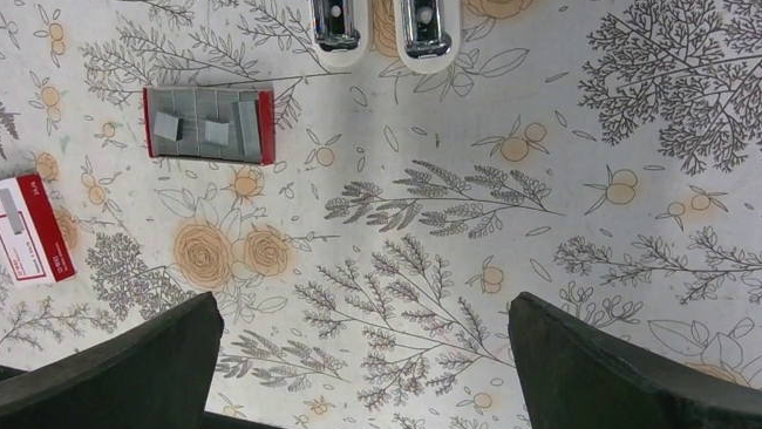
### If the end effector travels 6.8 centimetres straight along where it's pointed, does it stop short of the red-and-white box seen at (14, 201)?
Yes.

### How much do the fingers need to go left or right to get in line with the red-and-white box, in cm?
21.2 centimetres left.

